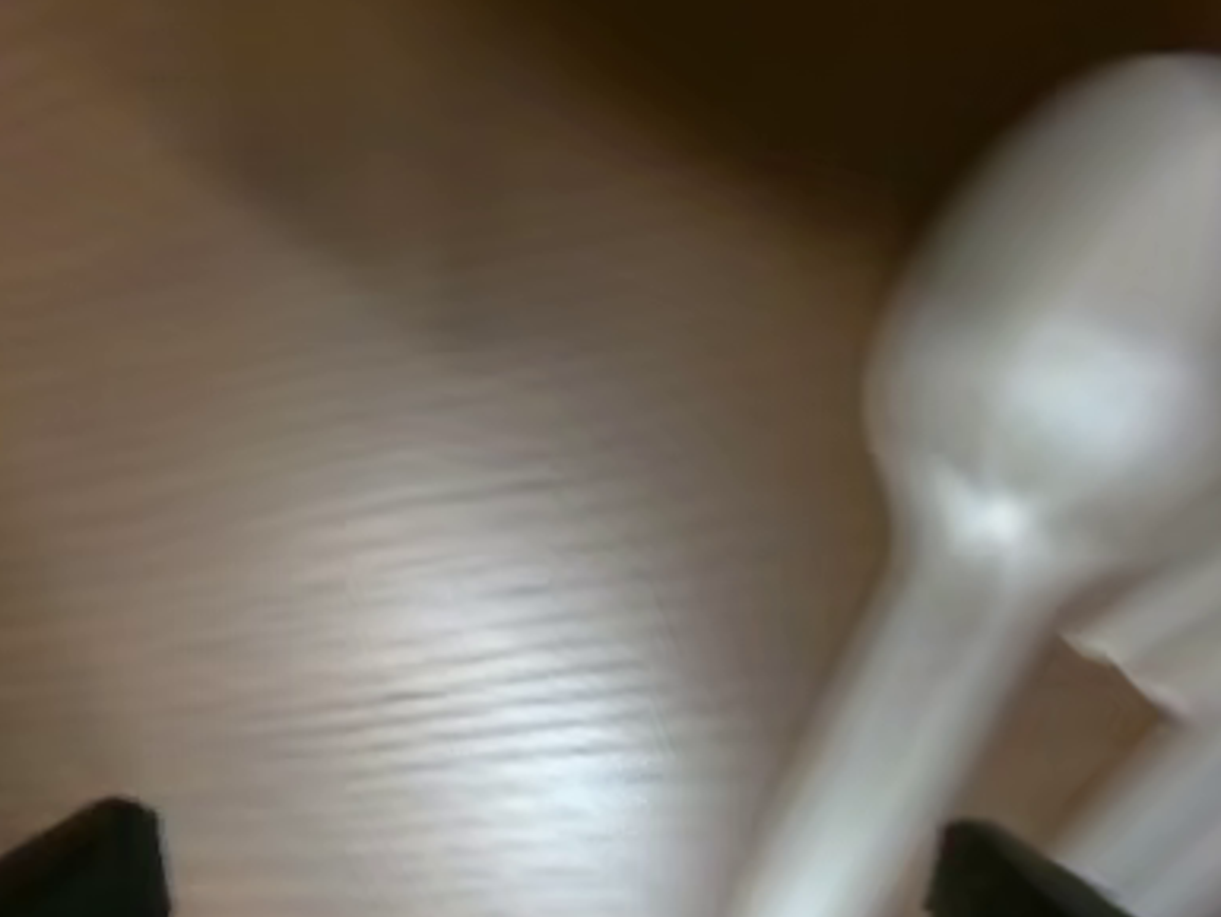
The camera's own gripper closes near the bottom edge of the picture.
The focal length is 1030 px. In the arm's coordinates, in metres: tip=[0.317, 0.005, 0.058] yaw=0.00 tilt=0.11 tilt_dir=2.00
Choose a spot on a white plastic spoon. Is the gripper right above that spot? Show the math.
White plastic spoon: pixel (1143, 283)
Spot straight below the gripper: (562, 582)
Error right in the picture ≈ 0.080 m
Error up in the picture ≈ 0.048 m
Picture right, in the arm's axes = (cos(yaw), sin(yaw)) = (cos(0.00), sin(0.00)) = (1.000, 0.000)
Picture up, in the arm's axes = (-sin(yaw), cos(yaw)) = (0.000, 1.000)
Move = error right × picture right + error up × picture up = 0.080 × (1.000, 0.000) + 0.048 × (0.000, 1.000) = (0.080, 0.048) m
New position = tip + move = (0.317, 0.005) + (0.080, 0.048) = (0.397, 0.053) m
Length of the move = √(0.080² + 0.048²) = 0.093 m
Lined up (within 0.02 m)? 0.093 ≥ 0.02, so no
